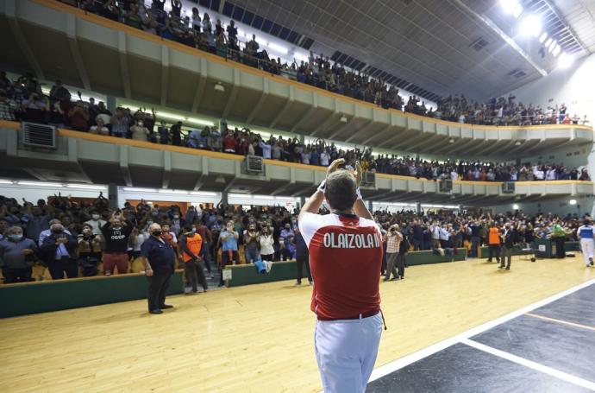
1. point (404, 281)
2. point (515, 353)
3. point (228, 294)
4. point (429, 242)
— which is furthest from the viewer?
point (429, 242)

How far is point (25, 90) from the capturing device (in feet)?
30.0

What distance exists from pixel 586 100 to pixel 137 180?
33591 millimetres

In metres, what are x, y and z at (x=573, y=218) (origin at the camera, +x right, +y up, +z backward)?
(19.90, -1.62, -19.91)

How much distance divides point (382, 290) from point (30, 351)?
6669 millimetres

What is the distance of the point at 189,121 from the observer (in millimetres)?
15234

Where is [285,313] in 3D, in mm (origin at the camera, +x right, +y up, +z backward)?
(-221, -2210, -5230)

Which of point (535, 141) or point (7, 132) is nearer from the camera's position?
point (7, 132)

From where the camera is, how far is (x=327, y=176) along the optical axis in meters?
1.59

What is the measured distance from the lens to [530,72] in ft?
79.0

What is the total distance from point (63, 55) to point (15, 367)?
450 inches

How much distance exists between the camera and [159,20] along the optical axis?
460 inches

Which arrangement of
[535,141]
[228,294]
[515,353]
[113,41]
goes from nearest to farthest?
[515,353] → [228,294] → [113,41] → [535,141]

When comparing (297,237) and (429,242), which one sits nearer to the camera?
(297,237)

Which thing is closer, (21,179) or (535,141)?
(21,179)

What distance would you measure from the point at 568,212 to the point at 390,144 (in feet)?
53.5

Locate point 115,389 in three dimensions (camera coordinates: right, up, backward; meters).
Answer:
(-1.80, -1.92, -2.74)

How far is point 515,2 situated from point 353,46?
32.0ft

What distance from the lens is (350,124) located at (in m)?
17.6

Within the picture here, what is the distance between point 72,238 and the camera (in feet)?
21.1

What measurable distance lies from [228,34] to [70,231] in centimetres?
1248

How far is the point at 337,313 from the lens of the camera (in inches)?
52.2

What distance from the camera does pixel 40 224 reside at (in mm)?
7086
